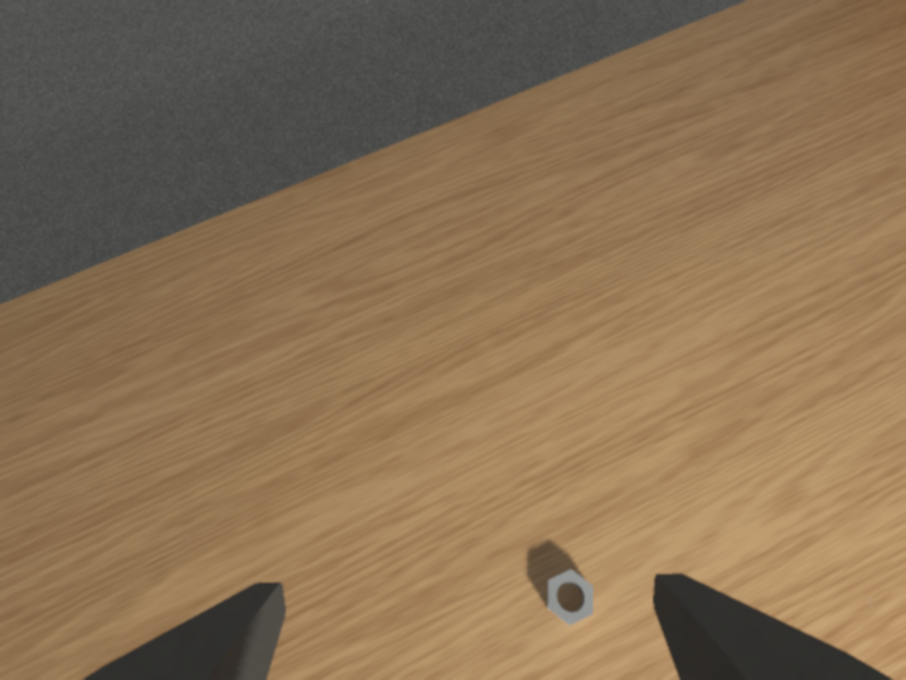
how much the gripper must go left-right, up-down and front-back for touching point (589, 666)?
A) left: 3.7 in / up: 9.4 in / forward: 7.8 in
B) left: 3.7 in / down: 9.4 in / forward: 7.8 in
C) right: 3.7 in / up: 9.4 in / forward: 7.8 in
D) right: 3.7 in / down: 9.4 in / forward: 7.8 in
Answer: D)
What left-right shift would put the TCP in line with the nut?
A) right: 3.6 in
B) left: 3.6 in
Answer: A)
how far away is the nut from the camera in this shot
A) 20.7 in
B) 14.3 in
Answer: B)
Relative to where the hand is now, is point (599, 431) left or right?
A) left
B) right
Answer: B)
For point (422, 322), what's the left/right correction for the gripper?
A) left: 1.5 in
B) right: 1.5 in
Answer: A)
Estimate the camera's range to point (599, 431).
A) 9.1 in
B) 4.8 in
C) 17.2 in
D) 2.6 in
Answer: C)
